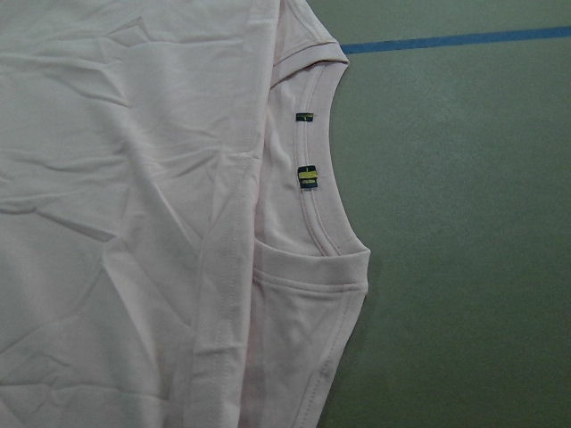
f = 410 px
> Find the depth of pixel (112,369). Use inches.
9.1 in
> Could you estimate how far pixel (51,296) is from the camera (inches)?
10.1 in
> Going by depth from the camera, is pixel (174,363) the nearer one relative to pixel (70,118)?
yep
> Quick one: depth of pixel (421,57) (inches)?
12.0 in
> Length of the straight line joining pixel (174,363) and pixel (70,118) (inches)?
8.4 in
> what is distance of pixel (20,261) to the camera
Use inches.
10.6 in
